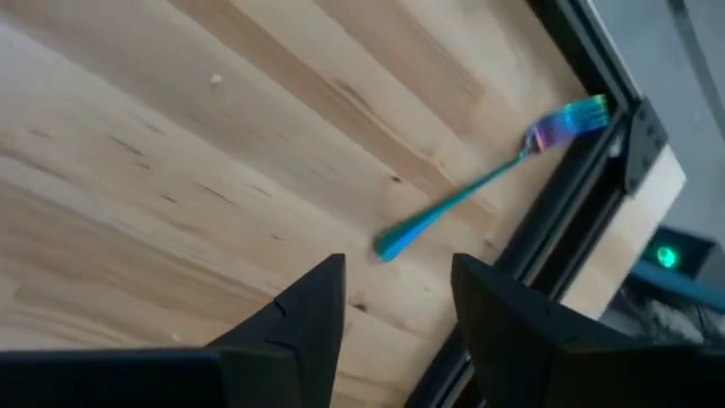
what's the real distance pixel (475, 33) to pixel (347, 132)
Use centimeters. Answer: 10.5 cm
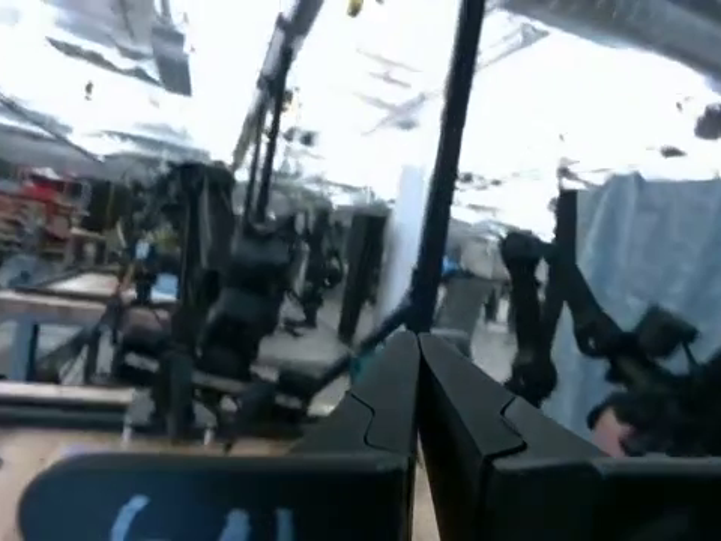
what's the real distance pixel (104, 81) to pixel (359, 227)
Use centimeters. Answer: 286.5 cm
